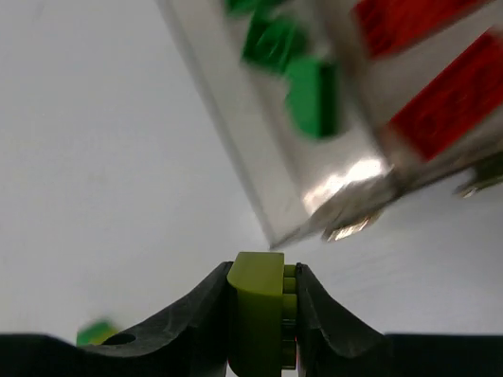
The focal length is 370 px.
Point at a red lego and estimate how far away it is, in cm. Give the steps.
Location: (488, 73)
Opposite edges: (442, 72), (483, 118)
Size in the image = √((483 − 442)² + (118 − 72)²) = 62 px
Actual size ≈ 3.2 cm
Distance from the camera = focal length × actual size / size in the image = 370 × 3.2 / 62 = 19.1 cm
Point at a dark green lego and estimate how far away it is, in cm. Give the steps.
Location: (313, 108)
Opposite edges: (312, 57), (312, 136)
Size in the image = 136 − 57 = 79 px
Actual size ≈ 4.5 cm
Distance from the camera = focal length × actual size / size in the image = 370 × 4.5 / 79 = 21.1 cm
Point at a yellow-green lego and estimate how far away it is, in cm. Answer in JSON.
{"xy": [264, 302], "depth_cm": 11.2}
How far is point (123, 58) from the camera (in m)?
0.315
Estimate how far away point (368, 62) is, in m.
0.228
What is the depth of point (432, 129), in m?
0.203
